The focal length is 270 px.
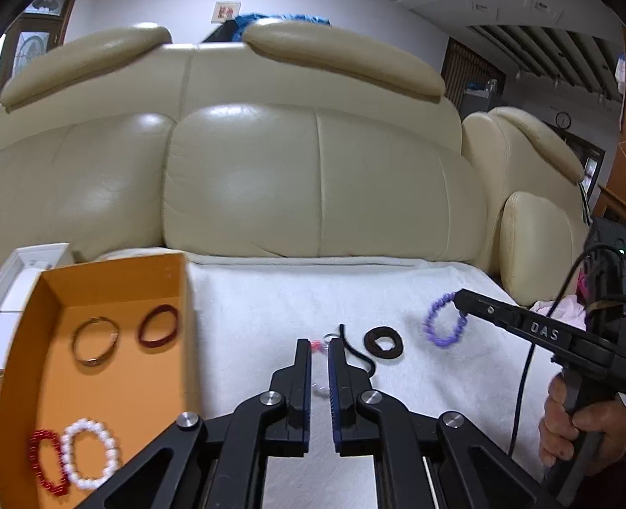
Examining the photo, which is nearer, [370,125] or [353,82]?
[370,125]

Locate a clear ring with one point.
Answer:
(322,342)

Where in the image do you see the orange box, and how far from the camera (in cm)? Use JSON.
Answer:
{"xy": [173, 275], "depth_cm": 25.5}

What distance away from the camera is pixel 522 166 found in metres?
0.534

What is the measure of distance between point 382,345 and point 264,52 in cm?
59.5

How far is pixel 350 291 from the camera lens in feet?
1.173

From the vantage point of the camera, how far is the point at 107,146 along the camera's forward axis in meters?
0.328

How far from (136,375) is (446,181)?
1.953ft

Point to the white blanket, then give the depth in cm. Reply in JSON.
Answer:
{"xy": [273, 301], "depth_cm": 31.6}

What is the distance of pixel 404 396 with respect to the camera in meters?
0.225

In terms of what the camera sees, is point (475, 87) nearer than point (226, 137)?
No

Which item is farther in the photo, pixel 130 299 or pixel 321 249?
pixel 321 249

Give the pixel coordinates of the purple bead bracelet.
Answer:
(446, 321)

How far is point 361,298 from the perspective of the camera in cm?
34.9

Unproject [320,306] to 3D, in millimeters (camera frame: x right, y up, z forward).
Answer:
(9, -63, 320)

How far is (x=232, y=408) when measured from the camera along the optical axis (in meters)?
0.190

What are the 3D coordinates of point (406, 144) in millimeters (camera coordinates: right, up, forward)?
(179, 216, 466)

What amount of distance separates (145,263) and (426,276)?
417 mm

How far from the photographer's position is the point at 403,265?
1.466 ft

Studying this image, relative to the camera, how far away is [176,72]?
1.339 ft

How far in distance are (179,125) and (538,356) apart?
72.0cm
